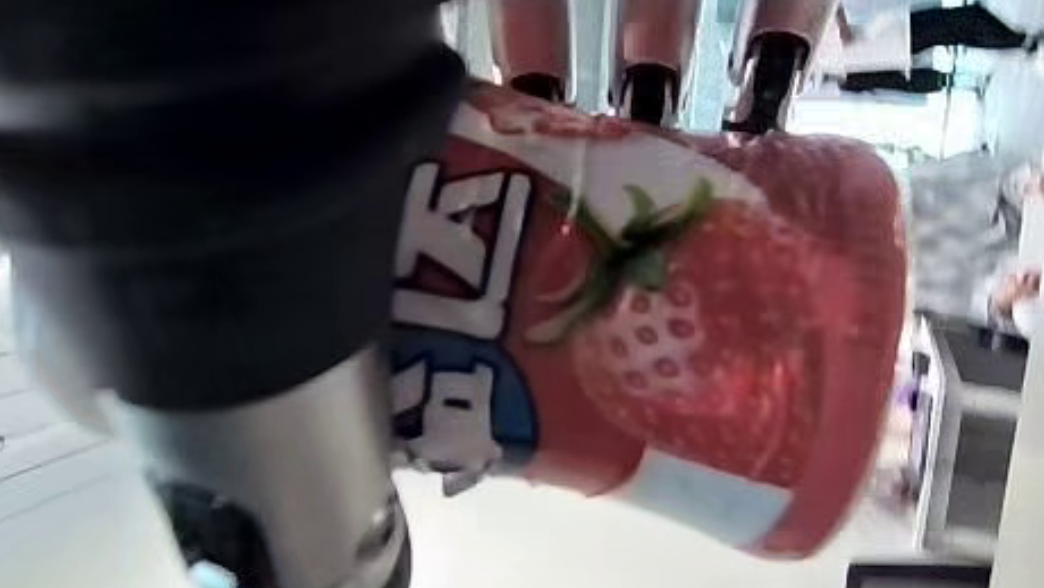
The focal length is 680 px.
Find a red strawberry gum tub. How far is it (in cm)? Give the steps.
Location: (647, 316)
Endpoints: (615, 493), (675, 132)
Span in the image = √((675 − 615)² + (493 − 132)²) = 366 px
True span ≈ 5.1 cm
Distance from the camera = focal length × true span ÷ span in the image = 680 × 5.1 ÷ 366 = 9.5 cm
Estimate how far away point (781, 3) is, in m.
0.133
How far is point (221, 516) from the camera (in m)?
0.072
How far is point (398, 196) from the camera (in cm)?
6.5
